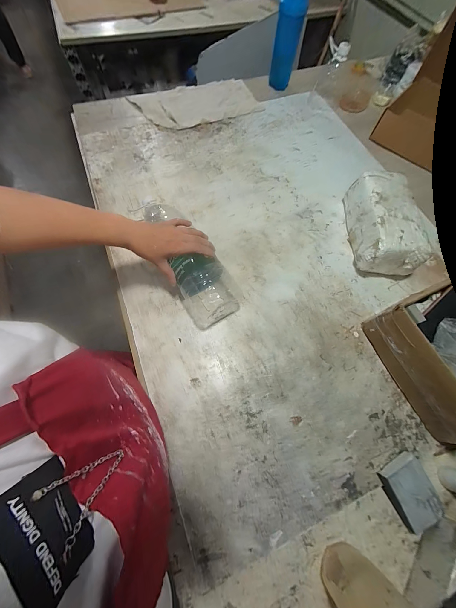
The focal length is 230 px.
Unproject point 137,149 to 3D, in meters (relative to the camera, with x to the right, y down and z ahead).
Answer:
(-0.269, -0.462, 0.683)

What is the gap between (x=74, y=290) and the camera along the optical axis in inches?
63.15

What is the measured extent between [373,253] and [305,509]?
500 mm

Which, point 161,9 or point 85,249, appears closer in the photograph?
point 161,9

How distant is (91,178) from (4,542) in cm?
74.2

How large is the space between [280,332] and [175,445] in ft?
0.960

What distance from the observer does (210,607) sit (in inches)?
13.28

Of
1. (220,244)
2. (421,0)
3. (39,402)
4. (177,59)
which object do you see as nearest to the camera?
(39,402)

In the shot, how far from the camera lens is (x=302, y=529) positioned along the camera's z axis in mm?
372

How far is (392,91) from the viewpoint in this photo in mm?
798

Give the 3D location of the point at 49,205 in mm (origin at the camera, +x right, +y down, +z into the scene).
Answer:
(-234, -129, 299)

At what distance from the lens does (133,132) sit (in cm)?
71.3

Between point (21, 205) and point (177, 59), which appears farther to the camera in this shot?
point (177, 59)

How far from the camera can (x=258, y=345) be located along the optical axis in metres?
0.479

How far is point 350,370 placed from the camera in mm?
475

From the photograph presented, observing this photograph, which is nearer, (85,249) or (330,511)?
(330,511)

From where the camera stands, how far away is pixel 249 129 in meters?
0.739

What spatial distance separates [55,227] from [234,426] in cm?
42.4

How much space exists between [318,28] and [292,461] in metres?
1.892

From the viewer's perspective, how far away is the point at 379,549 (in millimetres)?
386

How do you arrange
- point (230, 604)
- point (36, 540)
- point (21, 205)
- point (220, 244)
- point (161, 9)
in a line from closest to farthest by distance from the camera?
1. point (36, 540)
2. point (21, 205)
3. point (230, 604)
4. point (220, 244)
5. point (161, 9)

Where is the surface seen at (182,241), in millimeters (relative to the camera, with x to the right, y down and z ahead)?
(-82, -112, 412)

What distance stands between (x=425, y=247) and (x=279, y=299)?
0.315 metres
